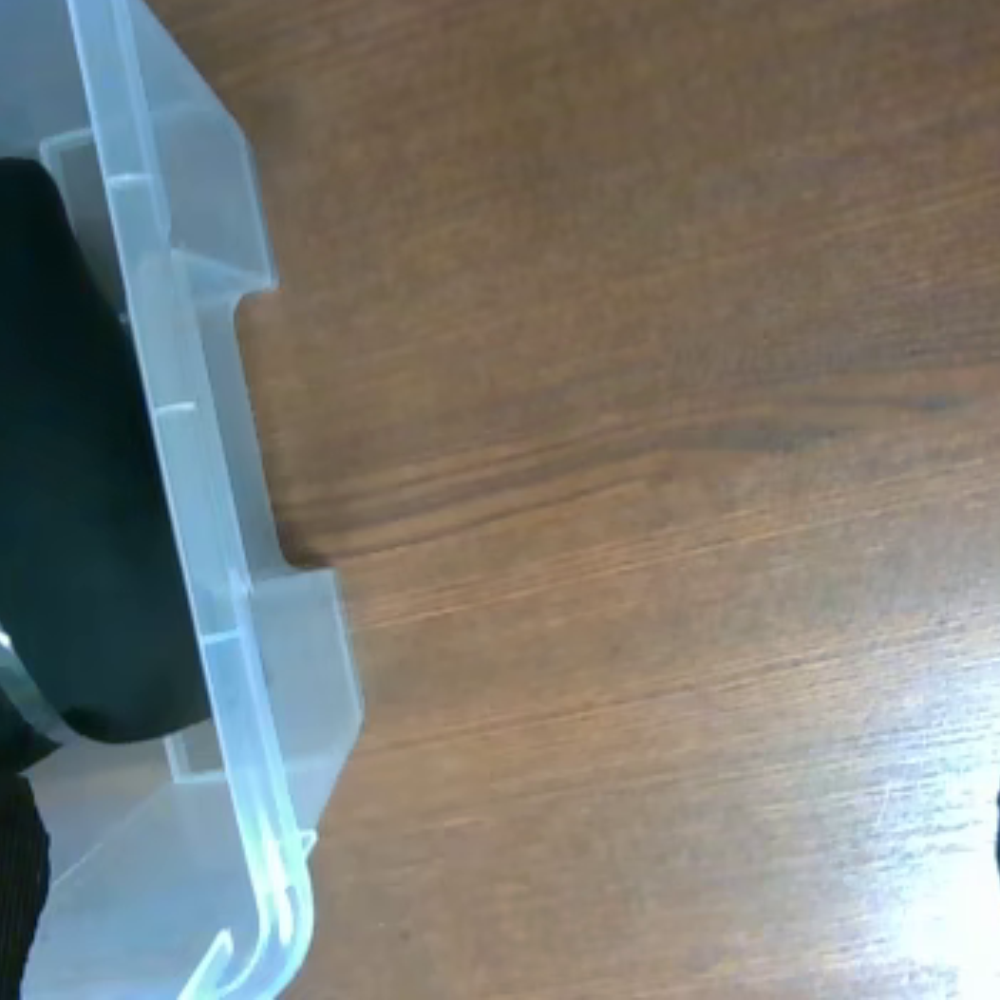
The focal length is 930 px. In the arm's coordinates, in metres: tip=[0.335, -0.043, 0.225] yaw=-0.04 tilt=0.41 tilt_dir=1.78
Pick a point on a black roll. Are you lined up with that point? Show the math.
Black roll: pixel (7, 462)
Spot straight below the gripper: (555, 563)
Error right in the picture ≈ -0.156 m
Error up in the picture ≈ 0.034 m
Picture right, in the arm's axes = (cos(yaw), sin(yaw)) = (cos(-0.04), sin(-0.04)) = (0.999, -0.040)
Picture up, in the arm's axes = (-sin(yaw), cos(yaw)) = (0.040, 0.999)
Move = error right * picture right + error up * picture up = -0.156 * (0.999, -0.040) + 0.034 * (0.040, 0.999) = (-0.154, 0.040) m
Goal = tip + move = (0.335, -0.043) + (-0.154, 0.040) = (0.181, -0.003) m
Length of the move = sqrt((-0.154)^2 + 0.040^2) = 0.159 m
Lined up (within 0.02 m)? 0.159 >= 0.02, so no
